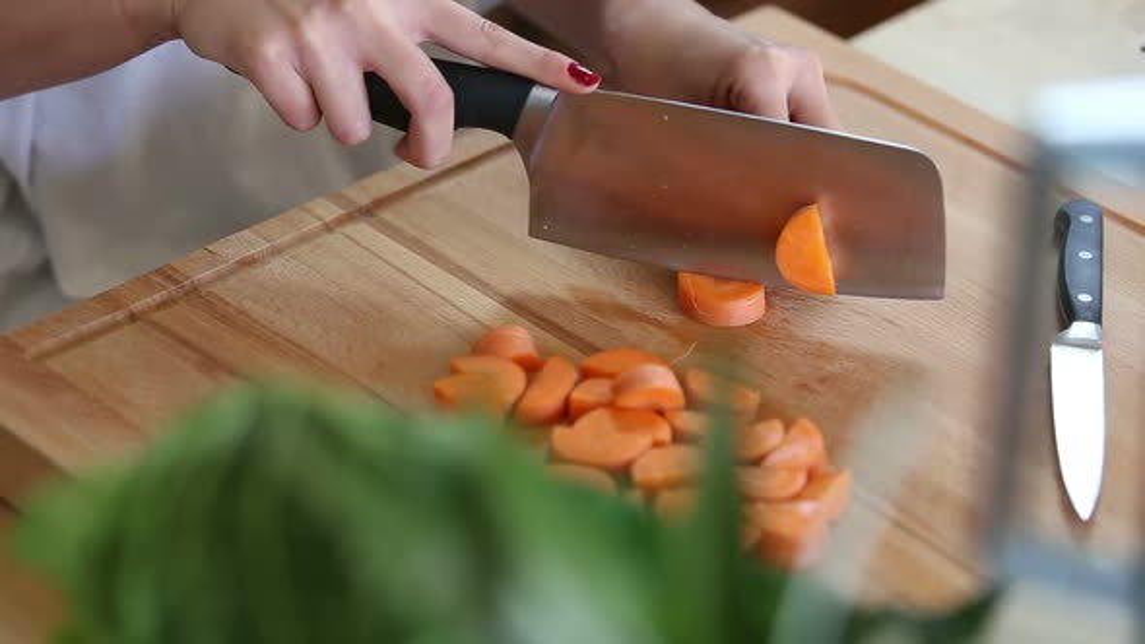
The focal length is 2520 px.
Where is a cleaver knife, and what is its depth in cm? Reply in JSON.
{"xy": [703, 181], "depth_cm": 110.1}
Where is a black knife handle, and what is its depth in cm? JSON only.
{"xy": [468, 97], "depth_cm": 110.6}
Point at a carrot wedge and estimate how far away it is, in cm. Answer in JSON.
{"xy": [806, 253], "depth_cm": 108.8}
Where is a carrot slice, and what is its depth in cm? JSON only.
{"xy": [598, 445], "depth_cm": 101.8}
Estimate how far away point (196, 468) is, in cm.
64.3
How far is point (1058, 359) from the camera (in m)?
1.067
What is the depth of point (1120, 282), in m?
1.141
